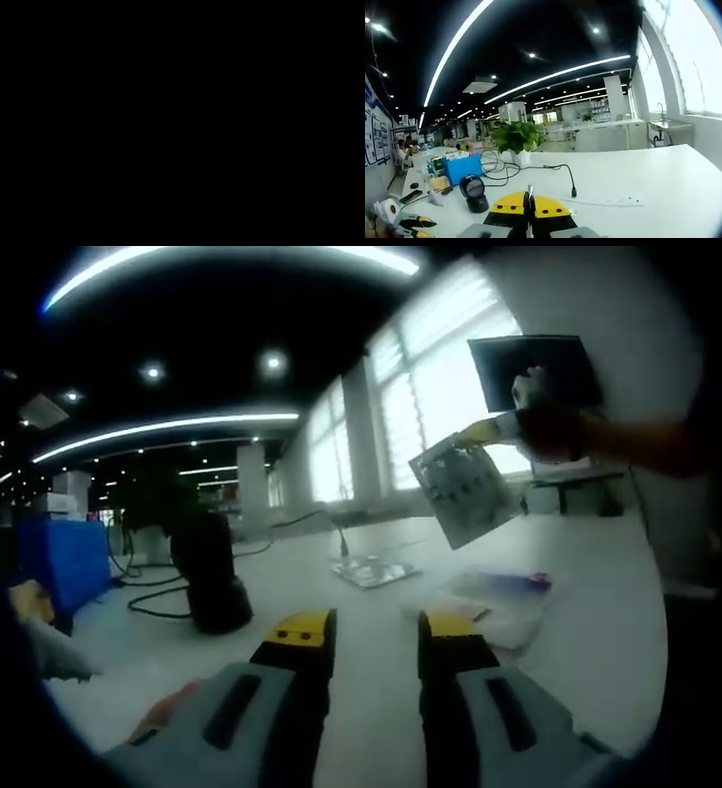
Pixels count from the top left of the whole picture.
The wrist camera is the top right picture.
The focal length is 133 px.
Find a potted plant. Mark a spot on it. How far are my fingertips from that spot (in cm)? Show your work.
Where the fingertips would meet: pixel (546, 184), depth ~ 12.8 cm
Potted plant: pixel (517, 139), depth ~ 84.8 cm
Ahead = object depth - fingertip depth = 84.8 - 12.8 = 72.0 cm
Right of the fingertips ~ -12.6 cm
Down from the fingertips ~ 0.9 cm
Total distance = sqrt(ahead**2 + right**2 + down**2) = sqrt(72.0**2 + (-12.6)**2 + 0.9**2) = 73.1 cm
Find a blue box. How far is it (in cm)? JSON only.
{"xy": [461, 167], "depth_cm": 65.6}
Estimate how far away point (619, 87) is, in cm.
430.3
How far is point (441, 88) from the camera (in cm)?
359.0
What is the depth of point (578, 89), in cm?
516.0
